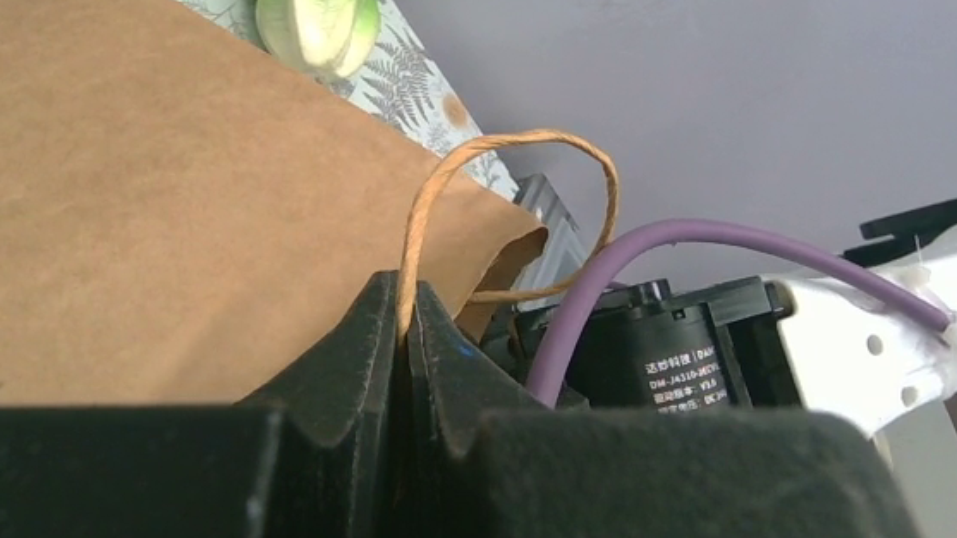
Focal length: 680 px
### i need the depth for the bag at pixel (x=126, y=212)
Report lengths in cm. Return JSON.
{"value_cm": 20}

### The bag at pixel (x=126, y=212): left or right of the hand? Return JSON.
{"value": "left"}

